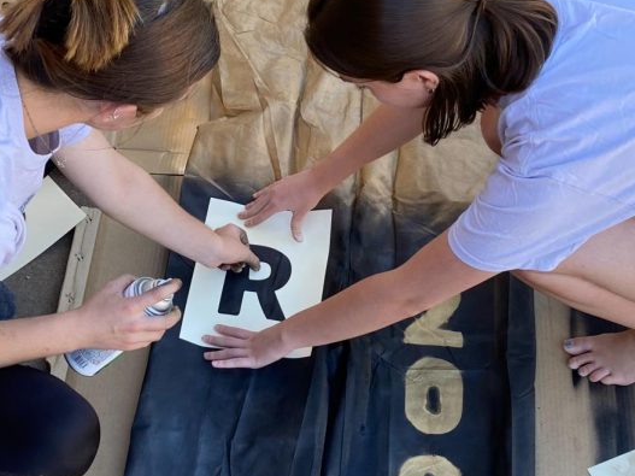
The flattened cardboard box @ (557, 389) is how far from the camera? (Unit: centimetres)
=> 175.3 centimetres.
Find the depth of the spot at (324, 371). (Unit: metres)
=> The spot at (324, 371) sits about 1.693 metres away.
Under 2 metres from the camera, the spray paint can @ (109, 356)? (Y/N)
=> Y
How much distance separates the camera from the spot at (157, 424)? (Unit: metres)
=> Looks like 1.687 metres.
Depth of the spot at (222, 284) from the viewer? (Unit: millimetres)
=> It's roughly 1750 millimetres from the lens.
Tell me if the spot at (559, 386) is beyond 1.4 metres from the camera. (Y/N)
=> Y
